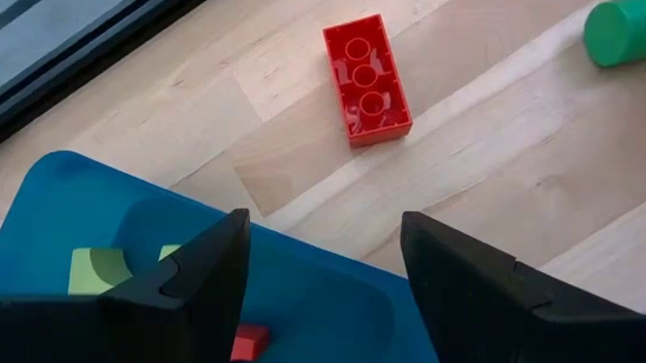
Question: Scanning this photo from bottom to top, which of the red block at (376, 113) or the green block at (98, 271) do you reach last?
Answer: the red block

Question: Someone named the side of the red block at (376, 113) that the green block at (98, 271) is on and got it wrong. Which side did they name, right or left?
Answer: right

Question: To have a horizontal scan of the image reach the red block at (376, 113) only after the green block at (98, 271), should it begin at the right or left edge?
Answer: left

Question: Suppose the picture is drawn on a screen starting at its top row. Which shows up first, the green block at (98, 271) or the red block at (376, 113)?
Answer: the red block

